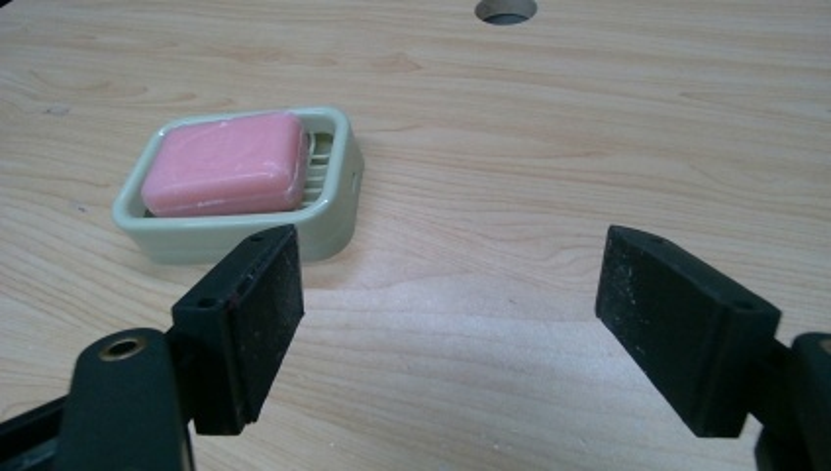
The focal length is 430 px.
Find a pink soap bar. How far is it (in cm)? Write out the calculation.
Position in the image: (230, 163)
Endpoints: (150, 171), (306, 160)
Span in the image = √((306 − 150)² + (171 − 160)²) = 156 px
True span ≈ 7.8 cm
Depth = focal length × true span / span in the image = 430 × 7.8 / 156 = 21.5 cm
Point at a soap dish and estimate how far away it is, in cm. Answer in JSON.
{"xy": [195, 240], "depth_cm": 21.4}
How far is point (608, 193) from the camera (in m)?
0.229
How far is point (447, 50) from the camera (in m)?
0.321
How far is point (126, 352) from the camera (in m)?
0.064
